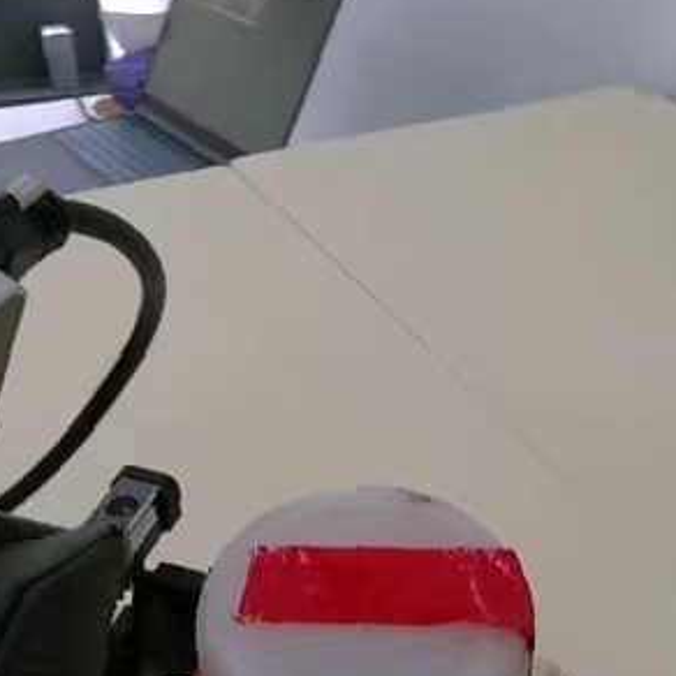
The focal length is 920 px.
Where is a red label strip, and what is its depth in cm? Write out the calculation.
Position in the image: (394, 586)
Opposite edges: (249, 576), (531, 599)
Apparent span = √((531 - 249)² + (599 - 576)²) = 283 px
Physical span ≈ 3.2 cm
Distance = focal length · physical span / apparent span = 920 · 3.2 / 283 = 10.4 cm
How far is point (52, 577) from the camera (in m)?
0.08
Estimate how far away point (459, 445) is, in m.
0.43
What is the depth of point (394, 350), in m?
0.49
